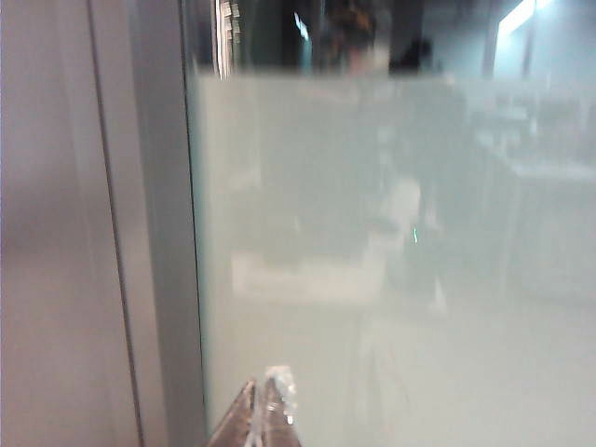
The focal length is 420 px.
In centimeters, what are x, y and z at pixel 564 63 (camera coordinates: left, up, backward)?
(-17.3, 10.5, -28.1)

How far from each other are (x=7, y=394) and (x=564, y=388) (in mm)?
517

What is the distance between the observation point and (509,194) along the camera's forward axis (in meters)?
0.31

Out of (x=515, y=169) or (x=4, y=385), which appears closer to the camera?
(x=515, y=169)

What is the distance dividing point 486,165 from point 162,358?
295 millimetres

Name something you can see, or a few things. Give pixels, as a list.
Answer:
- frosted glass pane (308,224)

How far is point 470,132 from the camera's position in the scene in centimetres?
30.2

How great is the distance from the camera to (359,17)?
0.30m

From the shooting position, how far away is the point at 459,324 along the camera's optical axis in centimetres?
34.6

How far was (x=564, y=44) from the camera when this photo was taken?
0.28 m

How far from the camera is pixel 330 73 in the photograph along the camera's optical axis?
31.0 centimetres

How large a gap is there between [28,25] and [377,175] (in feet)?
0.85

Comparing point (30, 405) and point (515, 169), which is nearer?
point (515, 169)

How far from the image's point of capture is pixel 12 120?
1.014 ft

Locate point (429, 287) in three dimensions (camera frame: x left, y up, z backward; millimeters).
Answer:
(-102, -53, -342)

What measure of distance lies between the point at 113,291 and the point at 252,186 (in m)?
0.14

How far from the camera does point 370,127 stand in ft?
1.03
